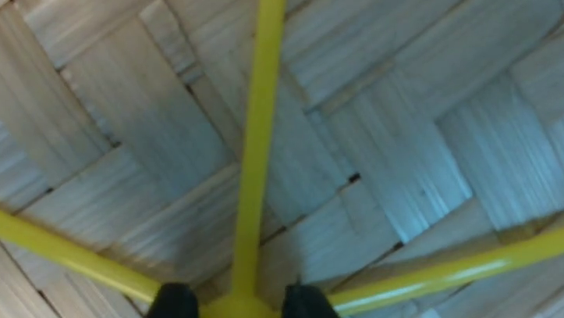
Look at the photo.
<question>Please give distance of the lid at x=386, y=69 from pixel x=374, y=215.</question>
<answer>about 26mm</answer>
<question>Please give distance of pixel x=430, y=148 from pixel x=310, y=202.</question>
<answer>about 23mm</answer>
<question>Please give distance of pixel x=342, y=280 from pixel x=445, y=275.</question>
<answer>about 19mm</answer>
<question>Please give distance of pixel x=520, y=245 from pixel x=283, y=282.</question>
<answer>about 45mm</answer>
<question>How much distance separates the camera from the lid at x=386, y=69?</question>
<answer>about 122mm</answer>
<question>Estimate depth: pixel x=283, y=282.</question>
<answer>about 129mm</answer>
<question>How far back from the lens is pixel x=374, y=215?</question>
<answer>about 128mm</answer>
